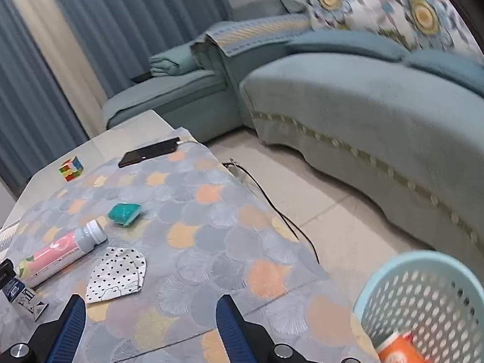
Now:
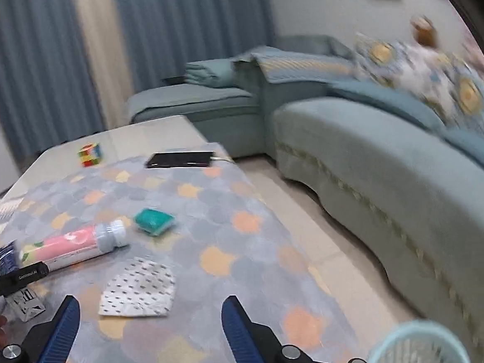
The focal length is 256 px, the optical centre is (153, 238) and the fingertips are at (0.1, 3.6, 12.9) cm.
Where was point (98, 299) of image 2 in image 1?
[85, 291]
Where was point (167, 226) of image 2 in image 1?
[136, 214]
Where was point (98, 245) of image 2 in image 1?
[79, 247]
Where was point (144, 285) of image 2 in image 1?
[119, 270]
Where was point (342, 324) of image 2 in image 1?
[310, 267]
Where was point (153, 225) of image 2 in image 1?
[123, 217]
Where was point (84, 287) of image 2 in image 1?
[74, 285]
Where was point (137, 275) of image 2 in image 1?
[112, 262]
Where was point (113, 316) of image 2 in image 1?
[97, 302]
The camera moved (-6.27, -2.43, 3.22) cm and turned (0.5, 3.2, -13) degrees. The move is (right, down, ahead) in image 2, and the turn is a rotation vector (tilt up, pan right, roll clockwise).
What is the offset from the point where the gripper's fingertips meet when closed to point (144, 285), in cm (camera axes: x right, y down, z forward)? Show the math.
Match in image 1: (119, 270)
Lens distortion: small
Corrected for the turn = (119, 270) rotated by (-0.5, -3.2, 13) degrees = (98, 262)
Parallax in x = 98 − 144 = -46 px
Pixels from centre = 98 − 153 = -55 px
Depth = (focal length × move right − pixels from centre × move ahead) / parallax = (256 × (-6.27) − (-55) × 3.22) / (-46) = (-1605.12 − (-177.1)) / (-46) = -1428.02 / (-46) = 31.0 cm
Right of the camera = (x − centre x) × depth / focal length = (144 − 153) × 31.0 / 256 = -1.1 cm
Down from the camera = (y − centre y) × depth / focal length = (285 − 238) × 31.0 / 256 = 5.7 cm
Offset = (right, down, depth) − fingertips = (-1.1, 5.7, 31.0) − (0.1, 3.6, 12.9) = (-1.2, 2.1, 18.1) cm
Between the fingers? no
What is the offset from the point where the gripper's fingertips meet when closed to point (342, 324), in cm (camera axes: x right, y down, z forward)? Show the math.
Match in image 1: (310, 267)
Lens distortion: too large to triangulate
Depth by eye ≈ 20.9 cm
Right of the camera ≈ 20.5 cm
Down from the camera ≈ 9.3 cm
Offset = (right, down, depth) − fingertips = (20.5, 9.3, 20.9) − (0.1, 3.6, 12.9) = (20.4, 5.7, 8.0) cm
Between the fingers? no
